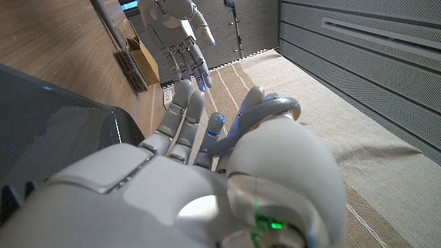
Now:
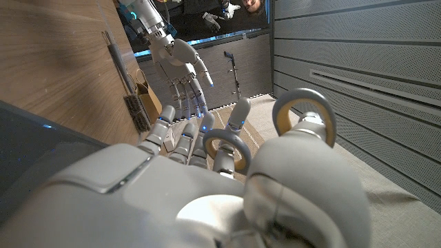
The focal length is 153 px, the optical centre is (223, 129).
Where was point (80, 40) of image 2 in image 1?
out of view
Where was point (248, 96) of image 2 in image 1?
[251, 52]
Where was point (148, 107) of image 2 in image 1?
[142, 64]
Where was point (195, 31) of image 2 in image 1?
out of view
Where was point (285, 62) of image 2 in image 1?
[293, 10]
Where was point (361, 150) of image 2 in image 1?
[367, 108]
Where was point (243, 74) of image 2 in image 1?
[246, 28]
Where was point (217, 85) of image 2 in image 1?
[217, 41]
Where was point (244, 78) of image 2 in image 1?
[247, 32]
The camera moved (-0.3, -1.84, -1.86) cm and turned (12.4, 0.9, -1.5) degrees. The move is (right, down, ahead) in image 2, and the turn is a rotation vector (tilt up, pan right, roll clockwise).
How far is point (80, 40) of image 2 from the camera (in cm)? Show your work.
In image 1: out of view, so can't triangulate
Depth ≈ 37.1 cm
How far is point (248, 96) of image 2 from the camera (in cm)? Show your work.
In image 1: (251, 52)
Lens distortion: small, but non-square pixels can throw off triangulation
Depth ≈ 228.5 cm
